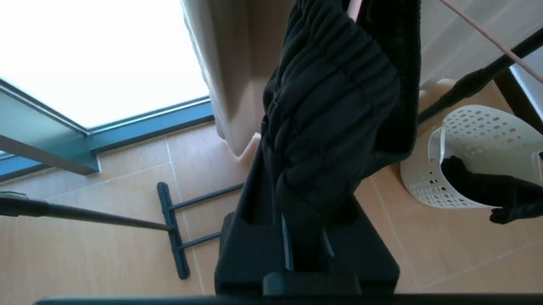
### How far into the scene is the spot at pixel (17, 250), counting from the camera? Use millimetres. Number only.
1098

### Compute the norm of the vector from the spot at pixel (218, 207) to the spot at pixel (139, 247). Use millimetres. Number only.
356

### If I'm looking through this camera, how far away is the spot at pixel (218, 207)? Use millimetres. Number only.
1192

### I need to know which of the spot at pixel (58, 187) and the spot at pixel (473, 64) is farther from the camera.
spot at pixel (58, 187)

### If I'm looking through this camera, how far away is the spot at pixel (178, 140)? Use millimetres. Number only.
1285

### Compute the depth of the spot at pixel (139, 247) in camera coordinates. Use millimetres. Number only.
1122

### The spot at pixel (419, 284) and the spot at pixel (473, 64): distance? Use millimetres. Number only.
881

